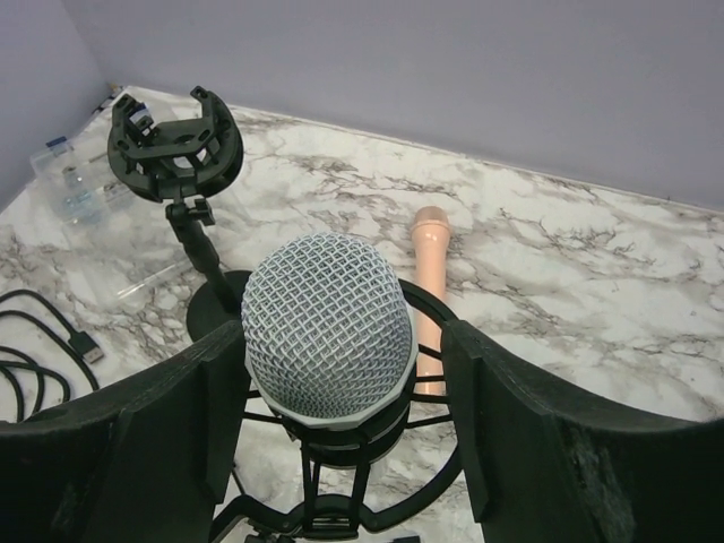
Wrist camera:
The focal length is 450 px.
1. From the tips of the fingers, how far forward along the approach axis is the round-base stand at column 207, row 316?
Approximately 7.9 in
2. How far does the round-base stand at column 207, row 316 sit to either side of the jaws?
Left 6.6 in
